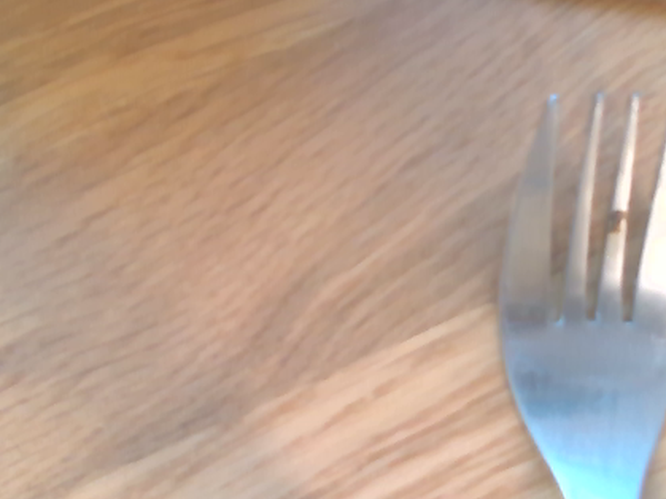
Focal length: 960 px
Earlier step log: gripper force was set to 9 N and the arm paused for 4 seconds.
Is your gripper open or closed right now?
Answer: Can't tell; gripper not visible
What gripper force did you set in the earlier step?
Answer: The gripper force was set to 9 N.
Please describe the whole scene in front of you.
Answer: A shiny metal fork lies on a wooden surface with light brown, diagonal grain. The fork is at the right side of the view and is partly cut off, with its tines pointing toward the top. The rest of the surface is mostly bare, and the picture is somewhat blurry.
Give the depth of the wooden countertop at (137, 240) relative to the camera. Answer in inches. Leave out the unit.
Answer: 6.2
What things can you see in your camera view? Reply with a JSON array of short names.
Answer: ["metal fork", "wooden surface"]
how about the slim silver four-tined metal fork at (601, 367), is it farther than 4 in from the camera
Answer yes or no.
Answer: Yes.
